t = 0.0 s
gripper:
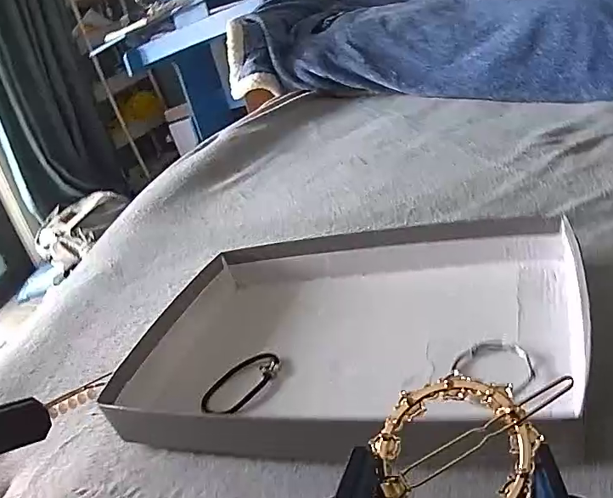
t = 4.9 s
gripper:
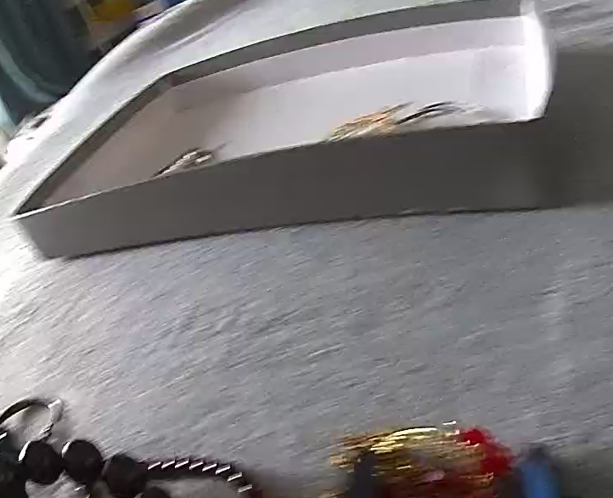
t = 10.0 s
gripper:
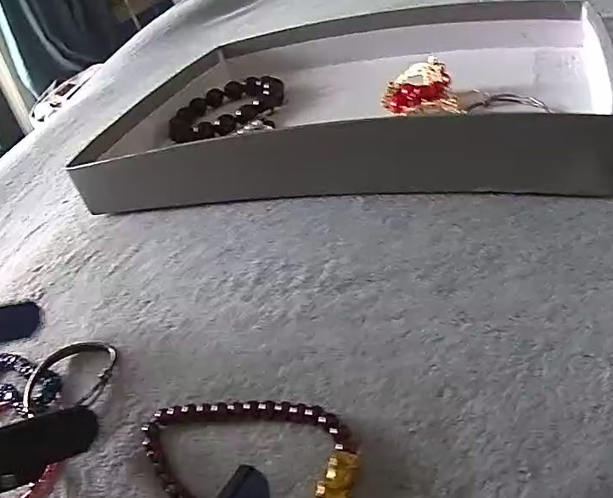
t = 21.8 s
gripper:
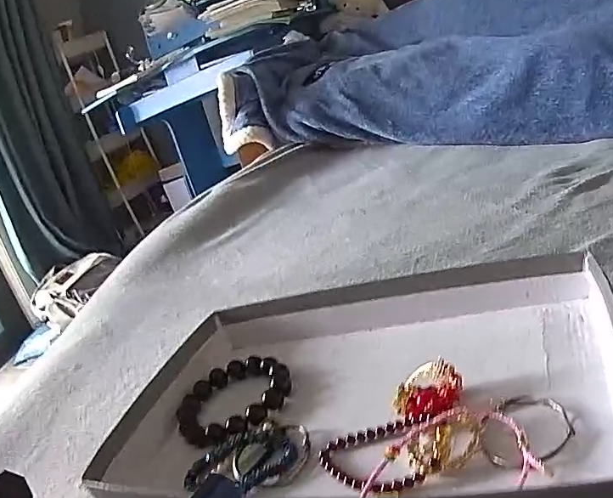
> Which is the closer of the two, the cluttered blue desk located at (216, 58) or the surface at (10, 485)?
the surface at (10, 485)
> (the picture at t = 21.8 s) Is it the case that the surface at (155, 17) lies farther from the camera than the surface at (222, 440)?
yes
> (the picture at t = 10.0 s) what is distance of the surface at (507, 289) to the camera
approximately 16.3 centimetres
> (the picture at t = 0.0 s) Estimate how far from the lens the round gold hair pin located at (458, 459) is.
approximately 22.4 centimetres
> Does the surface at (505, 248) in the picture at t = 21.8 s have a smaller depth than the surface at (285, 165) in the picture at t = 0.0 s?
yes
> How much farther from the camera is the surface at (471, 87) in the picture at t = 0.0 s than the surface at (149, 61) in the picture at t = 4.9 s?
21.6 centimetres
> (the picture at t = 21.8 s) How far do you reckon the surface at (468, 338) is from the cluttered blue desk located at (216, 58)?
approximately 141.3 centimetres
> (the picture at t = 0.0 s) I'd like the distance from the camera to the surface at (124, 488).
approximately 29.8 centimetres
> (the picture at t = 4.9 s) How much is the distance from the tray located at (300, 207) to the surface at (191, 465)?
approximately 11.0 centimetres
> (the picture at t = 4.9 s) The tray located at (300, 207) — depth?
approximately 21.4 centimetres
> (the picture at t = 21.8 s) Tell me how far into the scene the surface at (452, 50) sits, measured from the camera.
approximately 93.0 centimetres
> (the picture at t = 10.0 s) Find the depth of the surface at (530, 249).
approximately 17.4 centimetres
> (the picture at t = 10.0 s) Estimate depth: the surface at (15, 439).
approximately 13.8 centimetres
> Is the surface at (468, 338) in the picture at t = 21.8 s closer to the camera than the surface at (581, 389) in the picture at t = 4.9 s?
no
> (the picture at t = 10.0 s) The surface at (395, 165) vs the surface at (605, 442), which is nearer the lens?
the surface at (605, 442)
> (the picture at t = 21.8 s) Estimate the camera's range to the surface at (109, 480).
approximately 28.4 centimetres
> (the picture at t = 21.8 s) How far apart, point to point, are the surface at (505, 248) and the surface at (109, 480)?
approximately 35.8 centimetres
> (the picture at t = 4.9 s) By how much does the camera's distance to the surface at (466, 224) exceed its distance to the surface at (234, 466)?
approximately 4.3 centimetres
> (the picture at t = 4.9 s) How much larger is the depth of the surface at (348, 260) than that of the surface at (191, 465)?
approximately 4.8 centimetres
